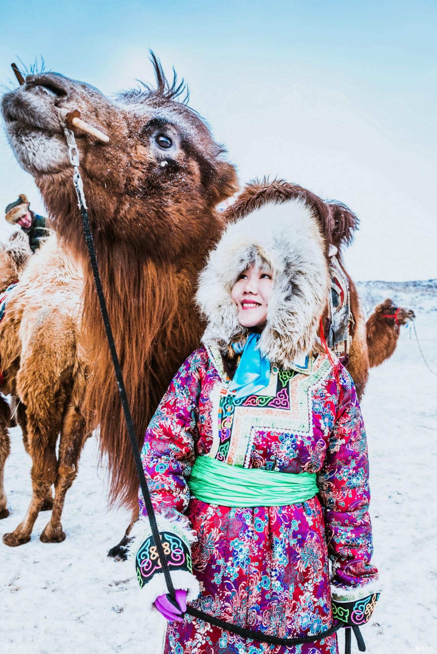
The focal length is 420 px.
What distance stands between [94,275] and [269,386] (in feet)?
2.05

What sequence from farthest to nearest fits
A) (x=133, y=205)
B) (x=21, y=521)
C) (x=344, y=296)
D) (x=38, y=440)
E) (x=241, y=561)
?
(x=21, y=521) → (x=38, y=440) → (x=344, y=296) → (x=133, y=205) → (x=241, y=561)

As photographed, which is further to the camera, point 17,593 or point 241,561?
point 17,593

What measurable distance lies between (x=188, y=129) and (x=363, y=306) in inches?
89.9

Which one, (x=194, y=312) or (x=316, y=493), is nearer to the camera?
(x=316, y=493)

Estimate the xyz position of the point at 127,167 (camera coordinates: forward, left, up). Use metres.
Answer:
(1.53, 0.34, 0.59)

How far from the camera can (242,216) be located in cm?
168

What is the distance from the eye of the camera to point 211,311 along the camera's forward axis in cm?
139

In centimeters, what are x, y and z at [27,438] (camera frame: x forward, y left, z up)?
(352, 161, -94)

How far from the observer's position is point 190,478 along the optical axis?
1.30 metres

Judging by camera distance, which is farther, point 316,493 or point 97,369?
point 97,369

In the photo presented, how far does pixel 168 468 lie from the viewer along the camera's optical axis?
1.21 meters

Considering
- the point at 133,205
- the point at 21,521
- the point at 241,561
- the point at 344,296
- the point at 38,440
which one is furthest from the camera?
the point at 21,521

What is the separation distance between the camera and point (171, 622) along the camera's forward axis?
1267 millimetres

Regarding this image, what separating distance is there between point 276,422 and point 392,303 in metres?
7.29

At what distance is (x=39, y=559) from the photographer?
3057 mm

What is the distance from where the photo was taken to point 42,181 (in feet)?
4.79

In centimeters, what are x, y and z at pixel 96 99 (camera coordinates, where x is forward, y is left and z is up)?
(147, 43, 80)

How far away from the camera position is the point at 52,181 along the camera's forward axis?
1.45 meters

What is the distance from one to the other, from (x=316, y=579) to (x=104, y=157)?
1.52 meters

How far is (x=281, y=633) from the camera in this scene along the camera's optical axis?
3.81 feet

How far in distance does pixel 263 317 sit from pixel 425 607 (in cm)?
247

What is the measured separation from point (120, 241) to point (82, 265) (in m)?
0.23
